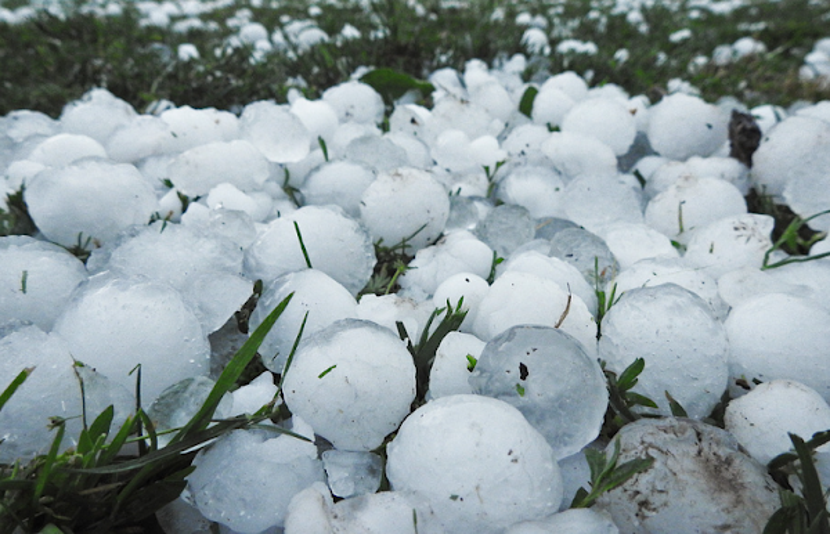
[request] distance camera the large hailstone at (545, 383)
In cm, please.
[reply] approximately 16.5 centimetres
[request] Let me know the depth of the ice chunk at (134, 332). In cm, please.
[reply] approximately 17.4 centimetres
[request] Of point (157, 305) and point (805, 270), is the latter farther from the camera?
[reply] yes
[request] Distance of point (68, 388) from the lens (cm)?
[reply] approximately 16.3 centimetres
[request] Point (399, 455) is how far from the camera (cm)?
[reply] approximately 15.8 centimetres
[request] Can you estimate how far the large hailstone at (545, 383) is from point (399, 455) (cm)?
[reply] approximately 3.1 centimetres
